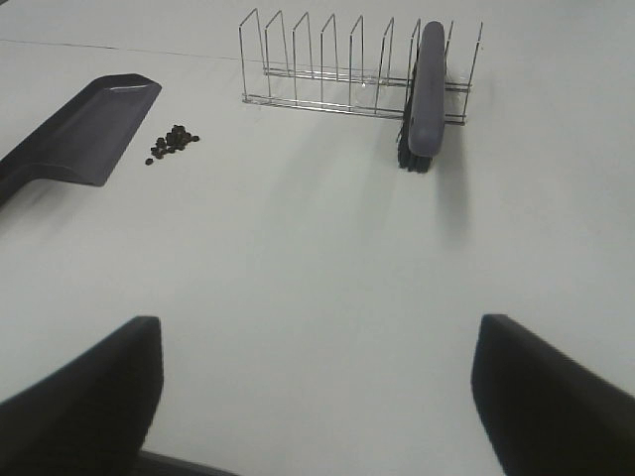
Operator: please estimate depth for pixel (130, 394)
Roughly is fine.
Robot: 10 centimetres.
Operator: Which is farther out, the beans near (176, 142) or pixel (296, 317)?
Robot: The beans near (176, 142).
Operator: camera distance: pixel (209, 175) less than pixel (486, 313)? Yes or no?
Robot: No.
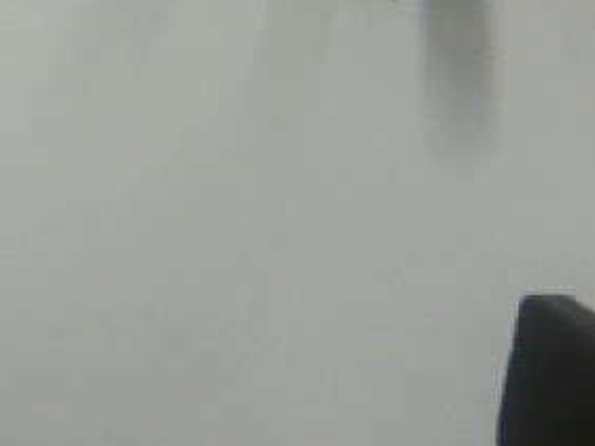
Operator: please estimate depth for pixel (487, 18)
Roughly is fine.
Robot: 55 centimetres.
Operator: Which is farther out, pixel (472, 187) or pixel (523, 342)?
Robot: Pixel (472, 187).
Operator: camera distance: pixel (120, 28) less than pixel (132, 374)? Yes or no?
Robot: No.
